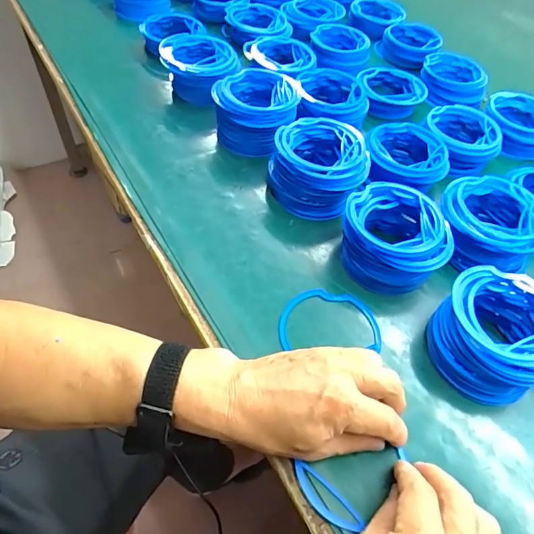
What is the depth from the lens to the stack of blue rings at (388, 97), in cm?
63.9
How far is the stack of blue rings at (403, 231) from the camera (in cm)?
43.5
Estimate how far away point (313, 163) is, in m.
0.46
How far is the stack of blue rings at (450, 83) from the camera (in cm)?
66.9
